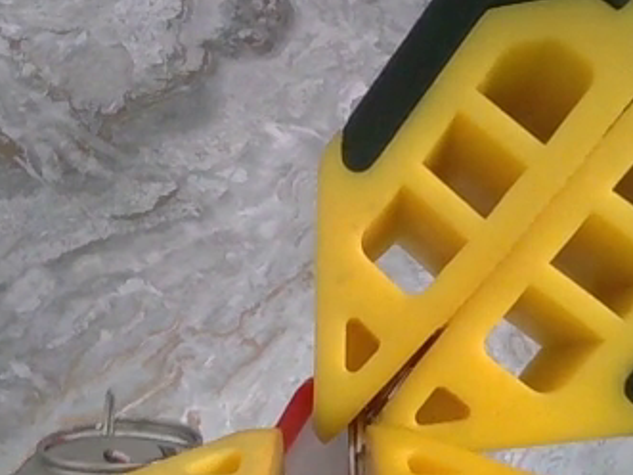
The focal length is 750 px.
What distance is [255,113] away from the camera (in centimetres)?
43.4

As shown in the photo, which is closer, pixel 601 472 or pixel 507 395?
pixel 507 395

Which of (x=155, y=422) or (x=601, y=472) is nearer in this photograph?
(x=155, y=422)

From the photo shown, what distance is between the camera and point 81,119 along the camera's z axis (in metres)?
0.387

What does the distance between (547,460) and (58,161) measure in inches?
10.65

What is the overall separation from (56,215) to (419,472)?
0.297 m

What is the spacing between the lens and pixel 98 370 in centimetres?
30.4

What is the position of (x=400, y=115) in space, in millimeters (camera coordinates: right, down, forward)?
(10, -15, 91)

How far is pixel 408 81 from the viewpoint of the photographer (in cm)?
9.1

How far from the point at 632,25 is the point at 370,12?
0.485m

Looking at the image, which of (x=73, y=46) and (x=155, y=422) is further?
(x=73, y=46)

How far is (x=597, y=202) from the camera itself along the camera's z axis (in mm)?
85

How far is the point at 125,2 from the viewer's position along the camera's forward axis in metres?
0.460

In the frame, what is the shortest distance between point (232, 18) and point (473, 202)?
41.7cm

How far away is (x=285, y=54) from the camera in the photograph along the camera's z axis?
479 mm

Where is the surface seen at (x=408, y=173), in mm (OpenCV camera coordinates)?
(11, -8, 91)

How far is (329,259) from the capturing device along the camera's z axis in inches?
3.72

